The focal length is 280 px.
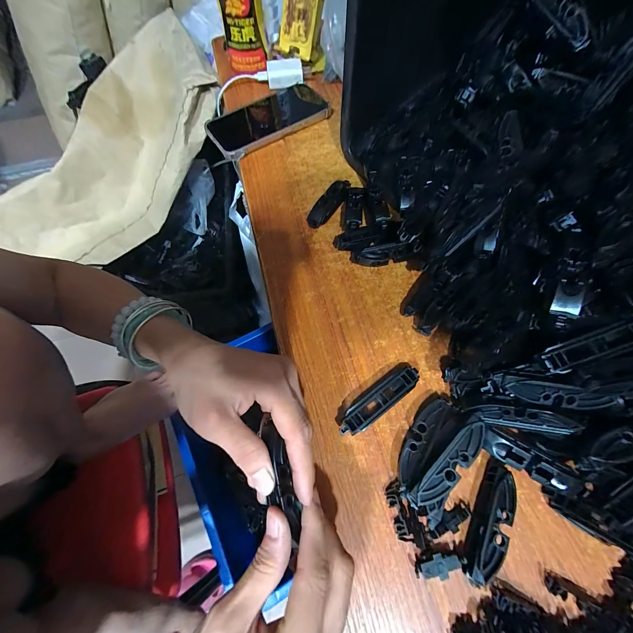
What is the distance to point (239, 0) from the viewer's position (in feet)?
1.237

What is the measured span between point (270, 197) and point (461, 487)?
355mm

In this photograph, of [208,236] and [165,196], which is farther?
[208,236]

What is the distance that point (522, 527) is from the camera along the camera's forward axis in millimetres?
208

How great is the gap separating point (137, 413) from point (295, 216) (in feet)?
1.187

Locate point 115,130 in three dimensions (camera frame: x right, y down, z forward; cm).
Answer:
(-44.5, -41.0, 62.3)

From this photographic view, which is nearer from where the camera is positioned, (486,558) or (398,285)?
(486,558)

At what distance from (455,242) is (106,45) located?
4.573 ft

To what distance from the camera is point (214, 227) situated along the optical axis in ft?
2.530

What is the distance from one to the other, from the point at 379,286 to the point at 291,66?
1.280 ft

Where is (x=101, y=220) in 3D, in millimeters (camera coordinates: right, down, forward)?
(-522, -232, 683)

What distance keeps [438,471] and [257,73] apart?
56.7 centimetres

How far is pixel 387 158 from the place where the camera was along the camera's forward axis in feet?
1.150

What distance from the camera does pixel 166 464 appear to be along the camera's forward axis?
51.6cm

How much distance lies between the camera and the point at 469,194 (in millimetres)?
252

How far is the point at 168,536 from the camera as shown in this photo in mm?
457

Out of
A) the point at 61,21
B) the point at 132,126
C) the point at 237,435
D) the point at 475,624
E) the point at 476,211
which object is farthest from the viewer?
the point at 61,21

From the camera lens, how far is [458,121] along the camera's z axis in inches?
11.75

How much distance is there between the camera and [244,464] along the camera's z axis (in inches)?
6.47

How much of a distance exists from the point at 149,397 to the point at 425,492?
40.4 centimetres

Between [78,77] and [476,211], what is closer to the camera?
[476,211]

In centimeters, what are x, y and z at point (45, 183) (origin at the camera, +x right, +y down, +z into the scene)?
(-57.7, -28.4, 60.1)

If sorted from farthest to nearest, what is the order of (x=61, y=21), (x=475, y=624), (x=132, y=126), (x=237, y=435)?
(x=61, y=21)
(x=132, y=126)
(x=475, y=624)
(x=237, y=435)
